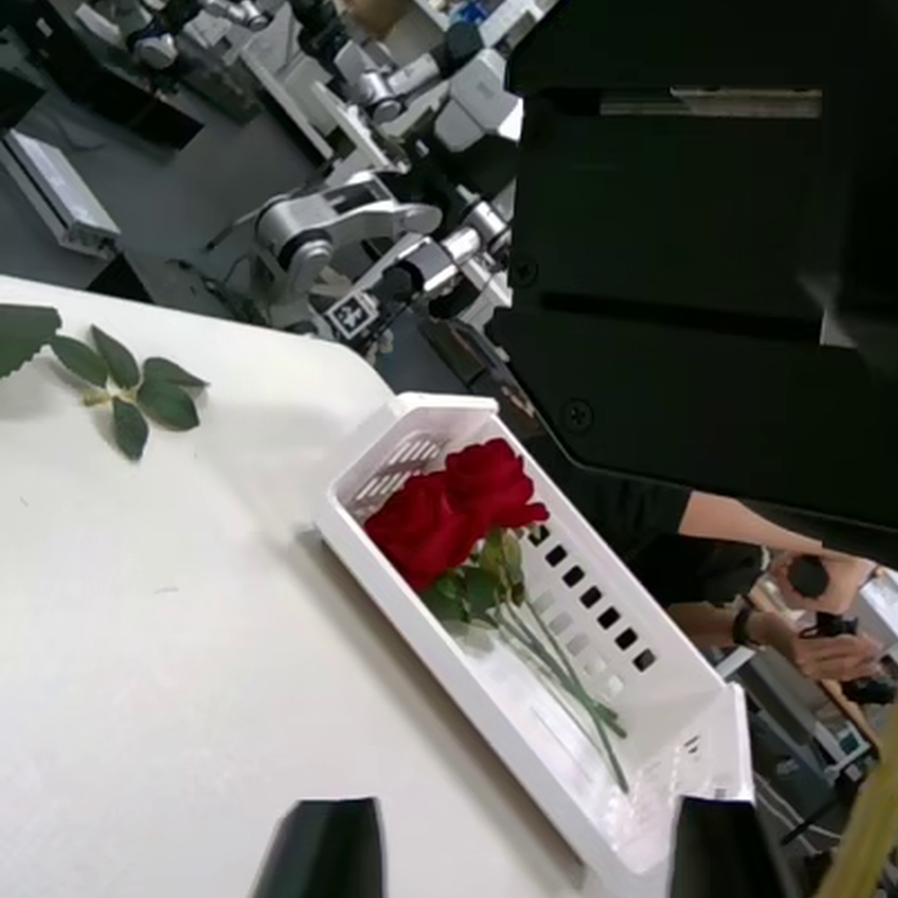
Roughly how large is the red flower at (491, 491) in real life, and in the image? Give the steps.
Actual size ≈ 7.2 cm
Edge pixels: (470, 448), (510, 528)
Apparent size = √((510 − 470)² + (528 − 448)²) = 89 px
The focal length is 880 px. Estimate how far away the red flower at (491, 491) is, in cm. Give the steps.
Distance from the camera = focal length × actual size / apparent size = 880 × 7.2 / 89 = 71.2 cm
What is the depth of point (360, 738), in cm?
49.4
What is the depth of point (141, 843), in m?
0.333
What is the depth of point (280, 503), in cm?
62.0
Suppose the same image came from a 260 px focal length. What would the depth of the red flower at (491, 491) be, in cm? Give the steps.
Distance from the camera = focal length × actual size / apparent size = 260 × 7.2 / 89 = 21.0 cm
